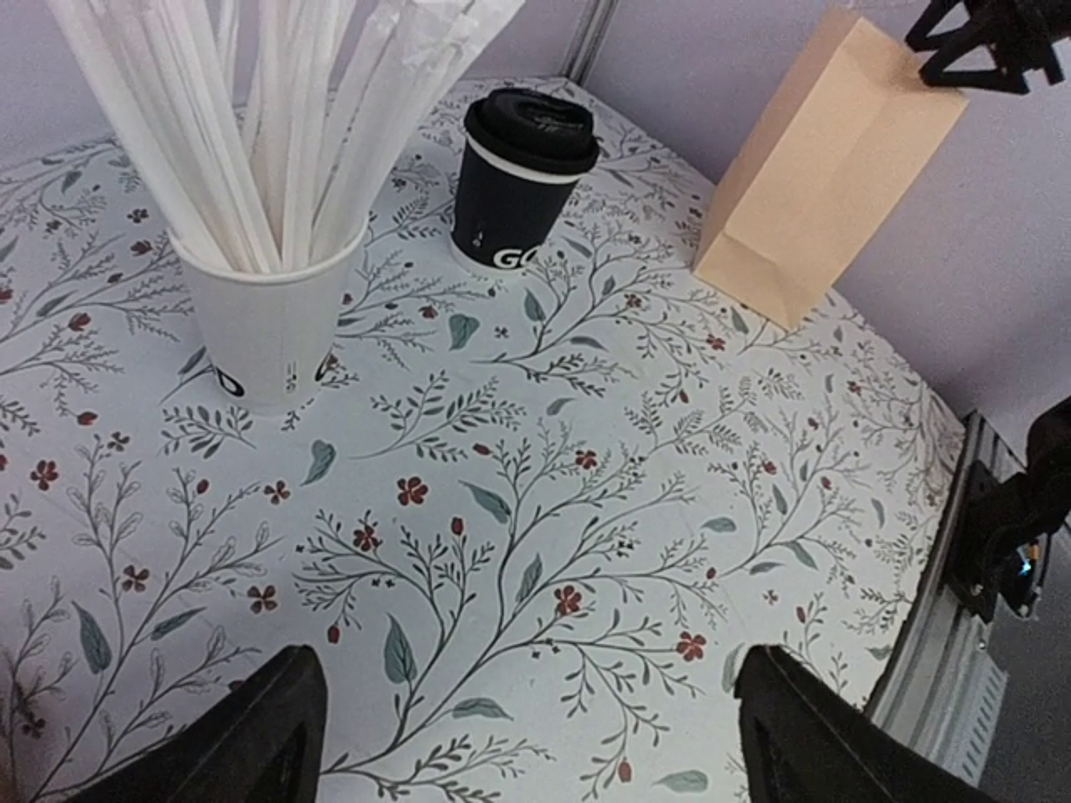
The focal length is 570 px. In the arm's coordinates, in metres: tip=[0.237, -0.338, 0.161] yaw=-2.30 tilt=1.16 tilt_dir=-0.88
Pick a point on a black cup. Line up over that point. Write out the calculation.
Black cup: pixel (529, 149)
Where the gripper would land: (413, 739)
Gap right in the image ≈ 0.014 m
Gap up in the image ≈ 0.295 m
Image right, in the arm's axes = (cos(yaw), sin(yaw)) = (cos(-2.30), sin(-2.30)) = (-0.666, -0.746)
Image up, in the arm's axes = (-sin(yaw), cos(yaw)) = (0.746, -0.666)
Move = gap right * image right + gap up * image up = 0.014 * (-0.666, -0.746) + 0.295 * (0.746, -0.666) = (0.211, -0.207) m
New position = tip + move = (0.237, -0.338) + (0.211, -0.207) = (0.448, -0.545) m
Length of the move = sqrt(0.211^2 + (-0.207)^2) = 0.296 m
Already lined up (within 0.02 m)? 0.296 >= 0.02, so no
